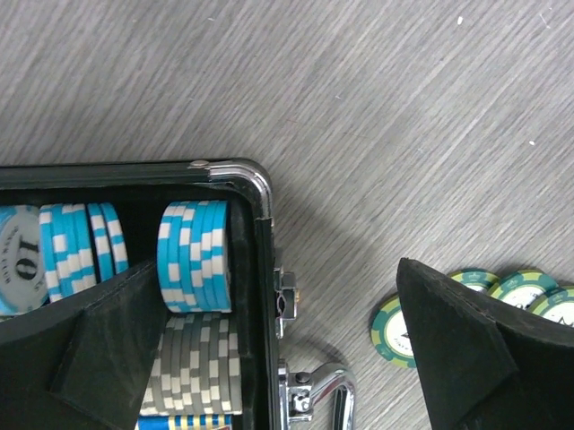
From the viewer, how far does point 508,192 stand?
16.3 centimetres

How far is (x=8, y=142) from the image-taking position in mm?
158

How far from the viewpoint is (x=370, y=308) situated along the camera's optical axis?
178mm

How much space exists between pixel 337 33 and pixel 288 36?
19mm

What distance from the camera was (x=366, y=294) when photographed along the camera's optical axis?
177 millimetres

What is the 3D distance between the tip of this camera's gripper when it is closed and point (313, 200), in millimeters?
32

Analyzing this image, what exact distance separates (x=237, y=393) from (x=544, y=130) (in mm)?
158

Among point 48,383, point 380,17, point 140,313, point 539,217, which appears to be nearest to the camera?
point 48,383

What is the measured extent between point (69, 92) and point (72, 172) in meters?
0.04

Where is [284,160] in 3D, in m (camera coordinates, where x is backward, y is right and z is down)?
(-0.160, -0.001, -0.022)

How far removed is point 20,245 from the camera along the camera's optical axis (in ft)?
0.44

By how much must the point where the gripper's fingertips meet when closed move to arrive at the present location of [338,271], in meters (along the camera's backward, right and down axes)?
(-0.024, 0.025, 0.007)

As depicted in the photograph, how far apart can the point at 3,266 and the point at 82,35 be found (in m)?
0.09

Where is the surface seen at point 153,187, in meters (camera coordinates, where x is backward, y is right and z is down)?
(-0.133, -0.046, -0.009)

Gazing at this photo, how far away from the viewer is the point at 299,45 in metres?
0.15

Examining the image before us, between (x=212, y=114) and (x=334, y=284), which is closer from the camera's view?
(x=212, y=114)

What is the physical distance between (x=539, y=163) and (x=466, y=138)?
34mm

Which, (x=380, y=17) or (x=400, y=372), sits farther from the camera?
(x=400, y=372)

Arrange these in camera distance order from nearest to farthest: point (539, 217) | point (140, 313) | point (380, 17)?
point (140, 313) < point (380, 17) < point (539, 217)

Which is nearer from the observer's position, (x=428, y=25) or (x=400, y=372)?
(x=428, y=25)

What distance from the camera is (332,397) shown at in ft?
0.63

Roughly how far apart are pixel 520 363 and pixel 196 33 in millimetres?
145

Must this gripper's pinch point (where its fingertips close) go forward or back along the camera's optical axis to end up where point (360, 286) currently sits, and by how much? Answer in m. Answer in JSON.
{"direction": "forward", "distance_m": 0.026}

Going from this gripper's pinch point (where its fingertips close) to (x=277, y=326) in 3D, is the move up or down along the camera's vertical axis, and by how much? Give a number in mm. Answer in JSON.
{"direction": "down", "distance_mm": 22}

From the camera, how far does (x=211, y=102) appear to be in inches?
6.05

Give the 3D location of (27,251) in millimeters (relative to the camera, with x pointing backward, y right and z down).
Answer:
(-137, -92, 13)

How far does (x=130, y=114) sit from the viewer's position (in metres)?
0.15
